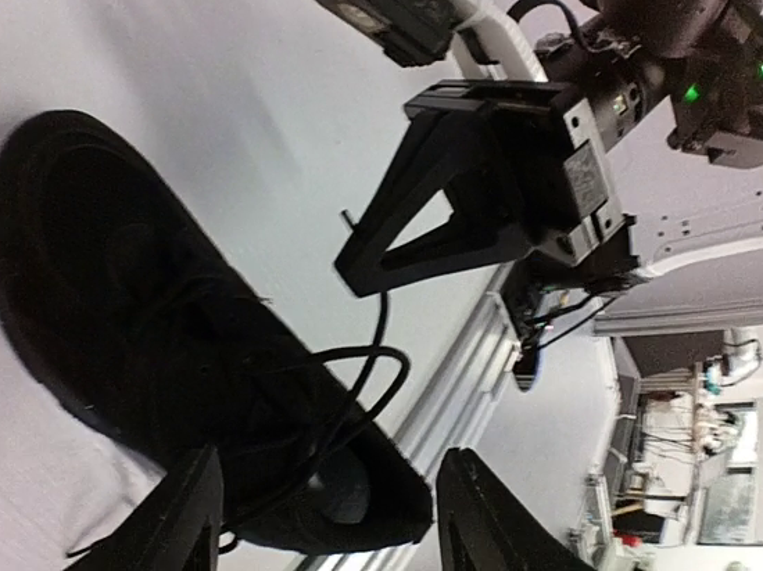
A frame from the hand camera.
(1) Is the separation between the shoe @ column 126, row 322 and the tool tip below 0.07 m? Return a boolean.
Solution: False
